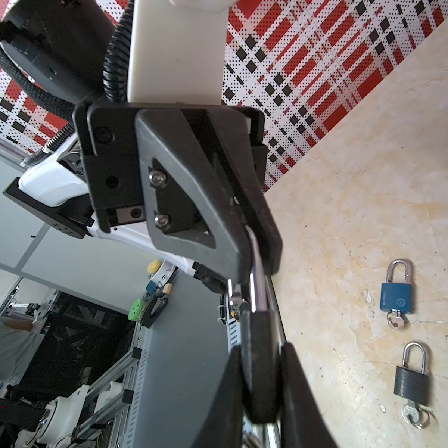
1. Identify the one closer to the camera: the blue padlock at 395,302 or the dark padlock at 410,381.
The dark padlock is closest.
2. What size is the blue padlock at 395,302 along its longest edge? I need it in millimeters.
Around 91 mm, longest side.
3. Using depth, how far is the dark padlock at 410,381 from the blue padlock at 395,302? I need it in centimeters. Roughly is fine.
The distance is about 8 cm.
